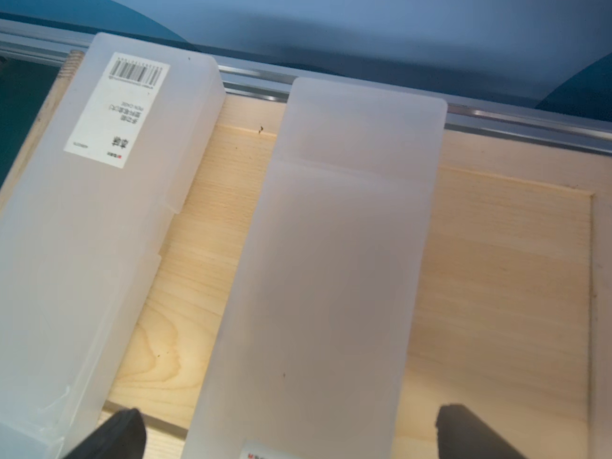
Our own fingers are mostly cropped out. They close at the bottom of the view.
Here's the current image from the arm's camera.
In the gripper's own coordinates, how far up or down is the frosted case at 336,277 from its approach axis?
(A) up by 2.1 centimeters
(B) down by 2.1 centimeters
(A) up by 2.1 centimeters
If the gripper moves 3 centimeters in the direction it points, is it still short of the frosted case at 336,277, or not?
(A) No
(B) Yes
(B) Yes
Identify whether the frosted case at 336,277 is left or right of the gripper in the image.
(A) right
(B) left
(A) right
